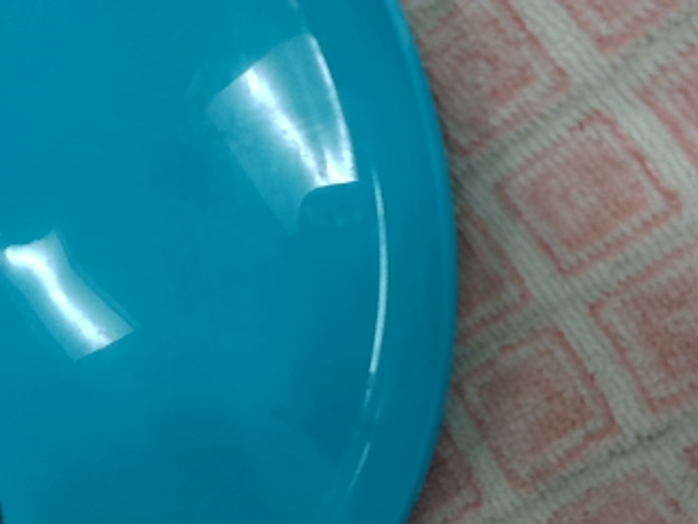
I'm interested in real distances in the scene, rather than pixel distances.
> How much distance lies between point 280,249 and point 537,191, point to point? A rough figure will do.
39 millimeters.
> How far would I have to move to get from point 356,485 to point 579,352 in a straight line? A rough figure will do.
38 millimeters.
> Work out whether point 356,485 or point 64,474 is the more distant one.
Point 64,474.
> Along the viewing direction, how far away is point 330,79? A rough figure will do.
97 millimeters.
